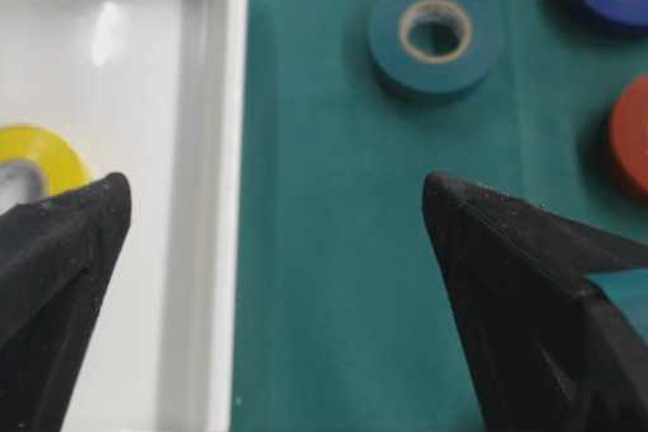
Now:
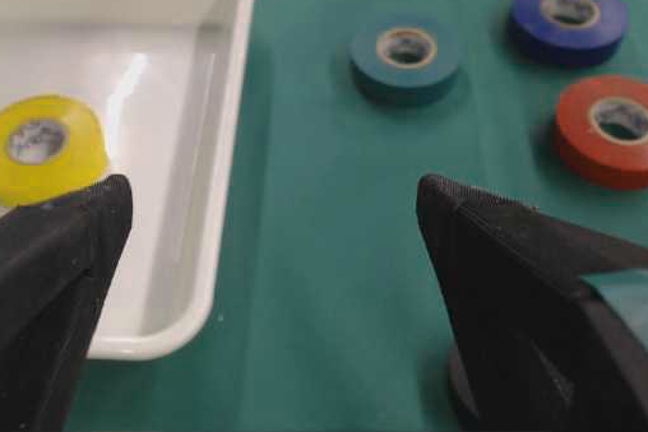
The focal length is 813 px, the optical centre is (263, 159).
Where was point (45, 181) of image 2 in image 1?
hidden
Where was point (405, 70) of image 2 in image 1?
[433, 66]
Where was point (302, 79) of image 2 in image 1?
[311, 69]
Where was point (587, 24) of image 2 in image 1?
out of view
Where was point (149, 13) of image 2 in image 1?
out of view
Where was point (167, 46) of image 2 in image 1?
[148, 23]
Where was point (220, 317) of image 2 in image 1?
[238, 400]
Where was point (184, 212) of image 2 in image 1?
[185, 261]
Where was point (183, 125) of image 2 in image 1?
[175, 140]
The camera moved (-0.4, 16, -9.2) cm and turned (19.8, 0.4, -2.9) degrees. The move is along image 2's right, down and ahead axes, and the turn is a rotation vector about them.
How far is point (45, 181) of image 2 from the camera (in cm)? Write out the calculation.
In image 1: hidden, so can't triangulate
Depth ≈ 46.3 cm
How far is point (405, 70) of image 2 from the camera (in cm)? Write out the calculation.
In image 1: (433, 66)
Lens distortion: small
With the camera's turn undone = (433, 66) rotated by (-19.8, -0.4, 2.9) degrees = (428, 360)
Shift in y = 360 - 70 = 290 px
Pixels from centre = 360 - 159 = 201 px
Depth = (focal length × move down - pixels from centre × move ahead) / shift = (813 × 16 - 201 × (-9.2)) / 290 = (13008 - (-1849.2)) / 290 = 14857.2 / 290 = 51.2 cm
